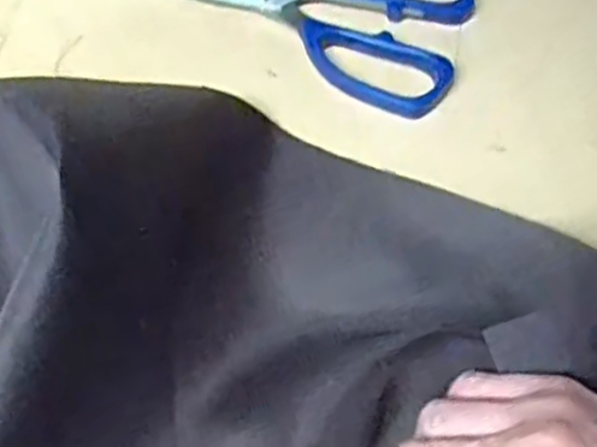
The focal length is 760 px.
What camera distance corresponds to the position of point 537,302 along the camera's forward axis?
1.080 ft

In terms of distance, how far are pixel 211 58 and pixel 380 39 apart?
0.089 metres

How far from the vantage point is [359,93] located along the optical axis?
39.4 cm

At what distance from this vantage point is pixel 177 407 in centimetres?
29.3

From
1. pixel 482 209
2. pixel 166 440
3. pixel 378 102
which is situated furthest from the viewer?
pixel 378 102

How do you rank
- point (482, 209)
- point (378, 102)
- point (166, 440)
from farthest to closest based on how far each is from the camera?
1. point (378, 102)
2. point (482, 209)
3. point (166, 440)

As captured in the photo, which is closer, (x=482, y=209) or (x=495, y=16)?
(x=482, y=209)

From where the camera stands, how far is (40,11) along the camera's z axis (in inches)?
16.37

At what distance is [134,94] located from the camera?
0.354 m

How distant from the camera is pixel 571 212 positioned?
36.7 cm

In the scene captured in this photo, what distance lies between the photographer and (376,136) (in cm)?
38.9

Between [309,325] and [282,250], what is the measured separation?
39 millimetres

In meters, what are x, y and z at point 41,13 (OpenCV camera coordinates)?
(-0.139, -0.113, 0.415)

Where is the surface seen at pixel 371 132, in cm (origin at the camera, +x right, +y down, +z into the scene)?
(3.6, -4.5, 39.0)

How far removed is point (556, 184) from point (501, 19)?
10.1 centimetres

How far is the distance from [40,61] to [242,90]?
10.8 centimetres

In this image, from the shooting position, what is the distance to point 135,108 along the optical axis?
35.2 centimetres

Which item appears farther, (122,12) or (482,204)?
(122,12)

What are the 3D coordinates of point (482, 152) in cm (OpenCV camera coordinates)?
(9.0, -3.5, 38.4)

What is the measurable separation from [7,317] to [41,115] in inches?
3.10

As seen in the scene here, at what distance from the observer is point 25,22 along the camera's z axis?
1.355ft

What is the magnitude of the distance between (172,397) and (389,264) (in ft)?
0.384

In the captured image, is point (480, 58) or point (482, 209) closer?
point (482, 209)
